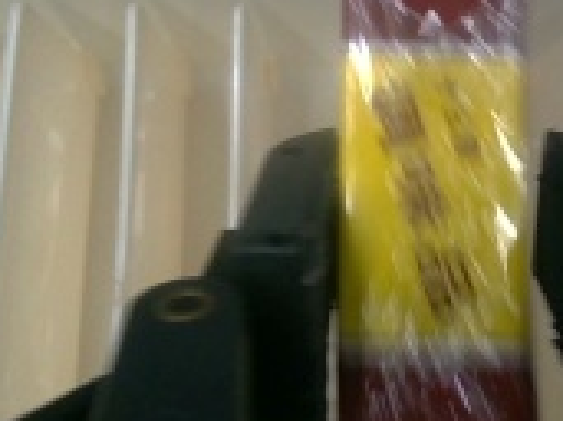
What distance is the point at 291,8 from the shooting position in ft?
0.53

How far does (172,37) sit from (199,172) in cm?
4.3

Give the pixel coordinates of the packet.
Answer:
(432, 198)

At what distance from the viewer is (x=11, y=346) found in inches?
7.98

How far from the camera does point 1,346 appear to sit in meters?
0.20

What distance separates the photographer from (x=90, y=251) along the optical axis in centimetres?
21.0

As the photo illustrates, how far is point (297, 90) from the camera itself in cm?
20.2

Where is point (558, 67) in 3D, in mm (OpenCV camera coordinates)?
(68, -35, 168)

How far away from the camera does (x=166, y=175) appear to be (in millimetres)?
207

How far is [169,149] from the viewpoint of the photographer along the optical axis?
8.14 inches

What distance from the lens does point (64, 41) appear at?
18.2 cm

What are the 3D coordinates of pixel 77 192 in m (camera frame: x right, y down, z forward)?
(-0.056, -0.006, 0.210)
